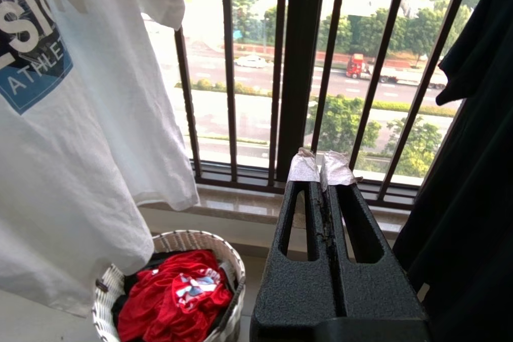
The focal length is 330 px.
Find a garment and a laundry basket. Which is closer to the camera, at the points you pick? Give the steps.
Garment: pixel (180, 295), depth ≈ 78.6 cm
Laundry basket: pixel (178, 240), depth ≈ 92.7 cm
Compare the depths: 78.6 < 92.7
Answer: garment
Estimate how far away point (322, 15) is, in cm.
75.1
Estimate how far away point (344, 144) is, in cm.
103.1
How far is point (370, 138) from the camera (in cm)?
99.1
